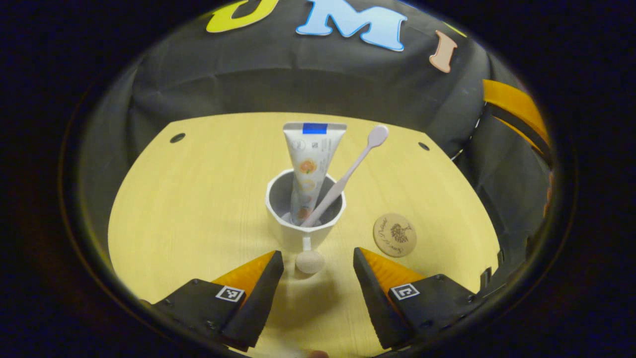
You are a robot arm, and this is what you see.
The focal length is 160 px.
the white toothpaste tube near x=307, y=169 ↔ the white cup near x=304, y=229 distance ... 6.5 cm.
lens-to-wooden desktop near x=198, y=199 distance ... 23.9 cm.
farther of the round wooden coaster near x=394, y=234 and the white cup near x=304, y=229 ... The round wooden coaster.
distance from the wooden desktop near x=198, y=199 to the round wooden coaster near x=394, y=234 ... 38.4 cm.
point x=416, y=173 z-depth ... 42.1 cm.
nearer of point x=329, y=237 and the white toothpaste tube near x=307, y=169 ... The white toothpaste tube near x=307, y=169.
